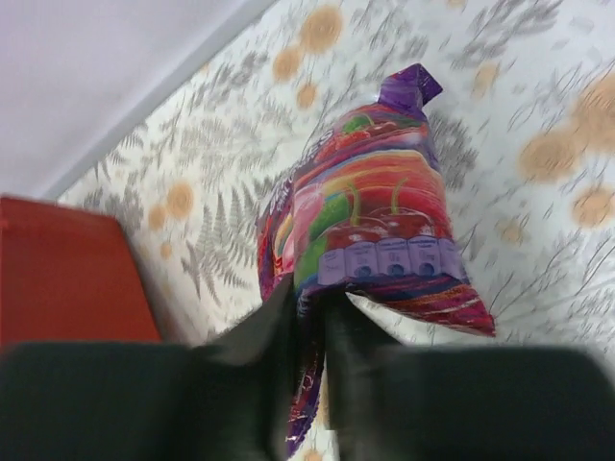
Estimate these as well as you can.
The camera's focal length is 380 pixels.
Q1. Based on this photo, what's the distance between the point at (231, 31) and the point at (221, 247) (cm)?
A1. about 21.3 centimeters

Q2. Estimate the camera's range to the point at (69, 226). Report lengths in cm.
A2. about 38.2 centimeters

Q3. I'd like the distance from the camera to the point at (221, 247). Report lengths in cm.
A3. about 36.3 centimeters

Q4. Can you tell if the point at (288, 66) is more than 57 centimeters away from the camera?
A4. nope

